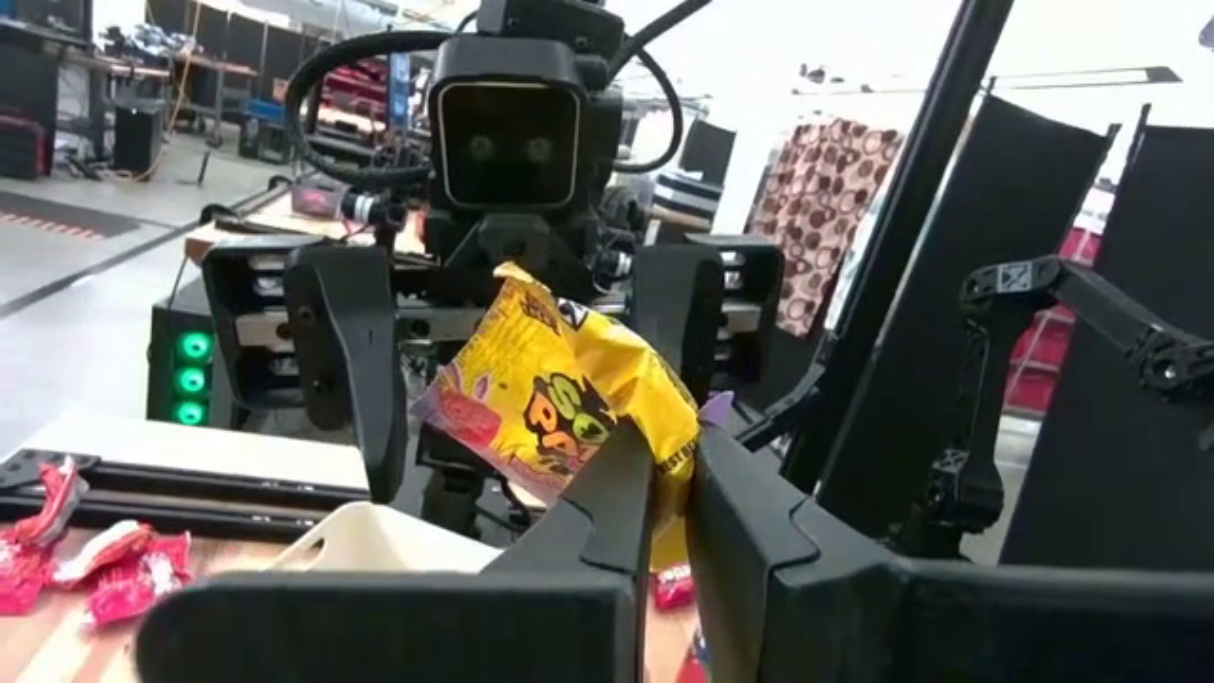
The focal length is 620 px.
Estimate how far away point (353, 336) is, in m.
0.162
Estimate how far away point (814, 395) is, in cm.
63.9
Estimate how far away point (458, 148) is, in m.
0.202
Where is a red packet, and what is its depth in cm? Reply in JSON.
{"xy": [148, 572], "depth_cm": 47.5}
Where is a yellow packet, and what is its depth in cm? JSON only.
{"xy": [554, 370], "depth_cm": 10.7}
